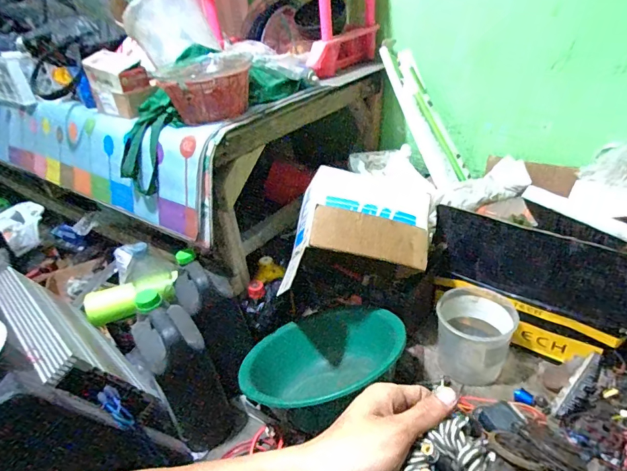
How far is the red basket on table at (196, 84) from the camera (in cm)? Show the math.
Endpoints: (152, 79), (248, 79)
Physical size ≈ 20.6 cm
Apparent size = 248 − 152 = 96 px
Focal length ≈ 390 px
Depth = focal length × physical size / apparent size = 390 × 20.6 / 96 = 83.7 cm
